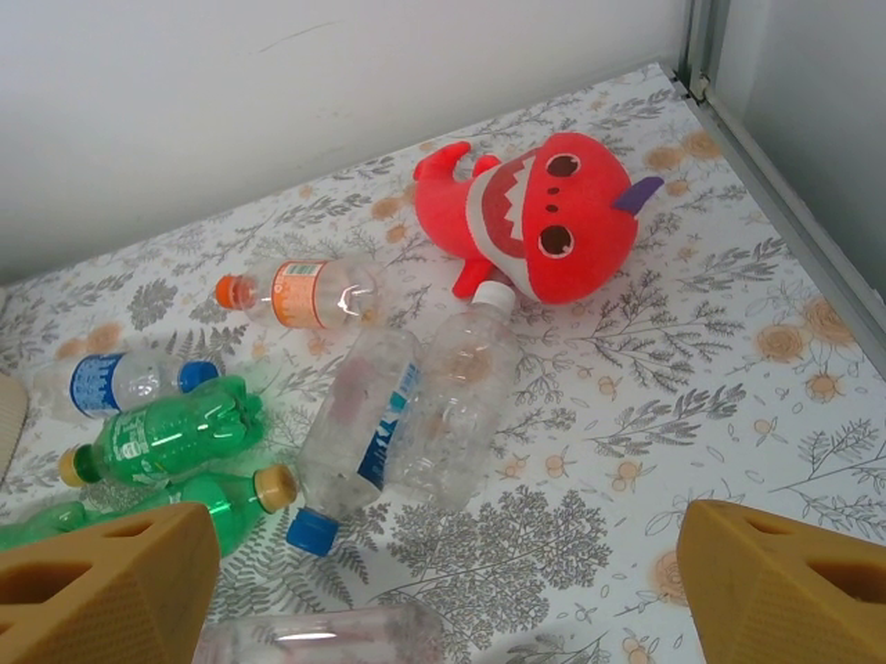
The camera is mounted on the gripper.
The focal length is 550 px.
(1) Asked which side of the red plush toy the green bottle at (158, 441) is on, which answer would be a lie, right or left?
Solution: right
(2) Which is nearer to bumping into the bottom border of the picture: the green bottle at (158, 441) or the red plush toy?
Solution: the green bottle
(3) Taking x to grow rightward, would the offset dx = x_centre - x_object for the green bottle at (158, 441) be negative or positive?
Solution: positive
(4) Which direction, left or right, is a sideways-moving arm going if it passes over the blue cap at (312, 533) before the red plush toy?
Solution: right
